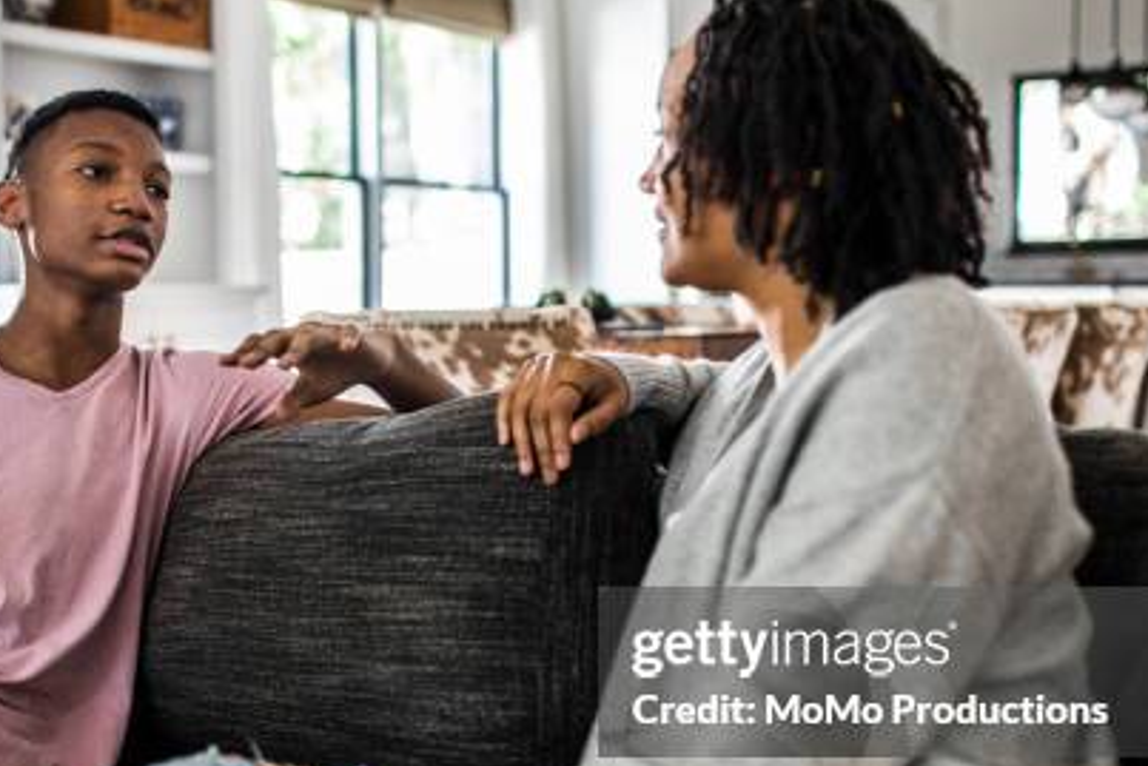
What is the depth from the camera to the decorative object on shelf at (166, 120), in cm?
589.1
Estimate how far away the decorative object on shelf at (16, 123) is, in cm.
526.6
